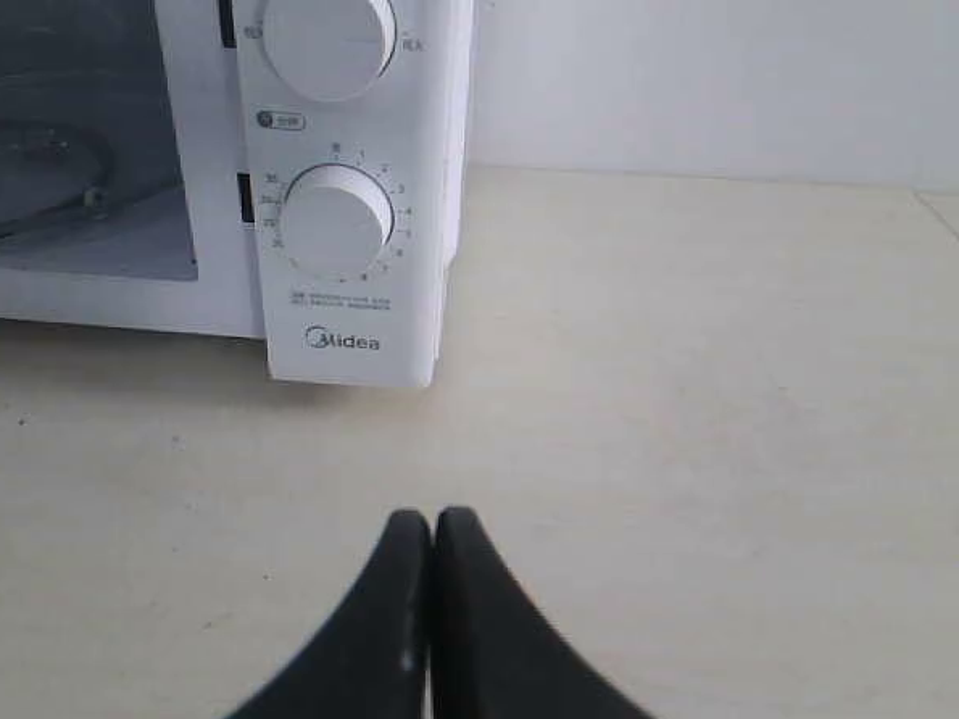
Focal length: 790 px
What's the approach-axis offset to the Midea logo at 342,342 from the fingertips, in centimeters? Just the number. 24.8
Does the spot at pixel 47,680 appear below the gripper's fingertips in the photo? yes
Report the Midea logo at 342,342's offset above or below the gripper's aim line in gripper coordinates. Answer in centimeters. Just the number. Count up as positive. -5.2
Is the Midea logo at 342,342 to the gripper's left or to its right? left
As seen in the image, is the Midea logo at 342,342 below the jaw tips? no
